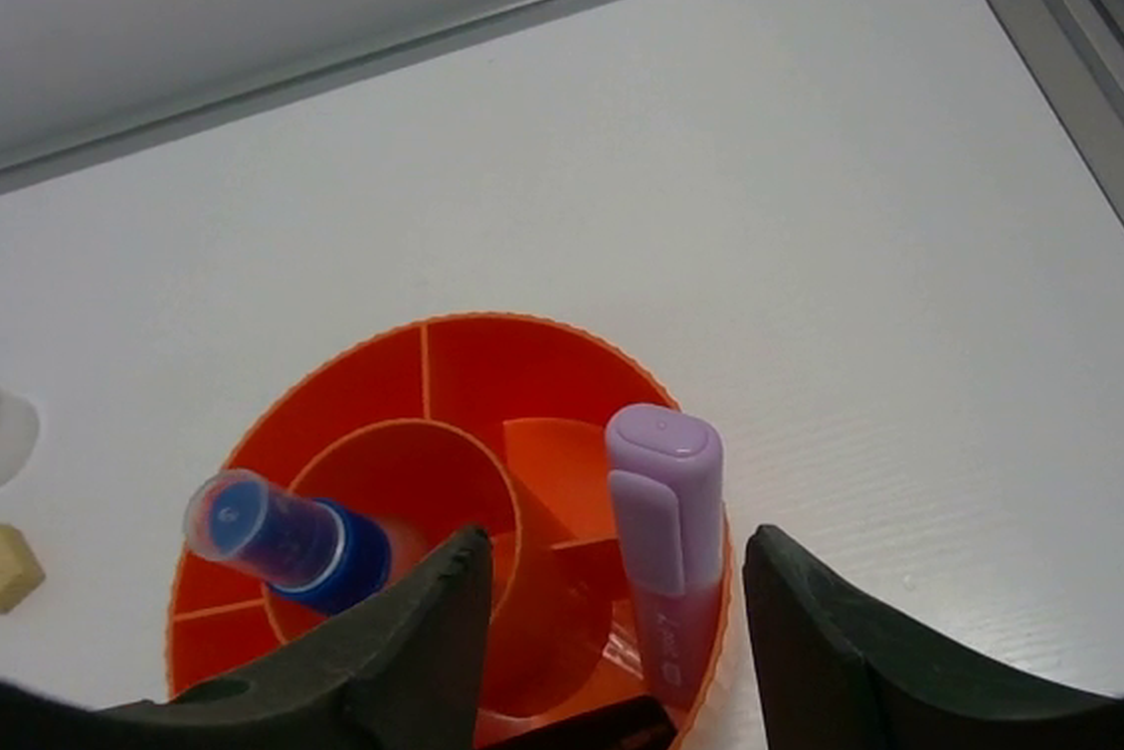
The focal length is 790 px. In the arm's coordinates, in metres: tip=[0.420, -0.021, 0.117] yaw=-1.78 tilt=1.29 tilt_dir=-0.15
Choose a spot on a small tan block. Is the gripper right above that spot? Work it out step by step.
Small tan block: at (10, 567)
Going straight down, the gripper lands at: (636, 570)
Offset right in the picture ≈ -0.278 m
Offset up in the picture ≈ 0.041 m
Picture right, in the arm's axes = (cos(yaw), sin(yaw)) = (cos(-1.78), sin(-1.78)) = (-0.208, -0.978)
Picture up, in the arm's axes = (-sin(yaw), cos(yaw)) = (0.978, -0.208)
Move = offset right * picture right + offset up * picture up = -0.278 * (-0.208, -0.978) + 0.041 * (0.978, -0.208) = (0.098, 0.263) m
Target = tip + move = (0.420, -0.021) + (0.098, 0.263) = (0.518, 0.242) m
Distance to move = sqrt(0.098^2 + 0.263^2) = 0.281 m
Lined up (within 0.02 m)? 0.281 >= 0.02, so no
